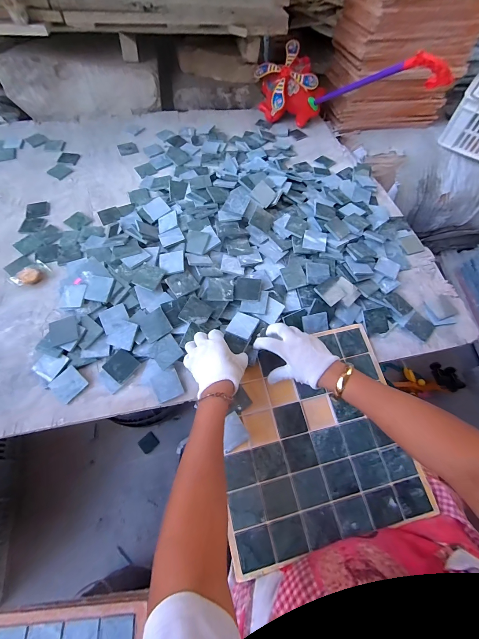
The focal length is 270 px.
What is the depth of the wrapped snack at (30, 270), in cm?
59.1
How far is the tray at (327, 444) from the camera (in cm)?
45.6
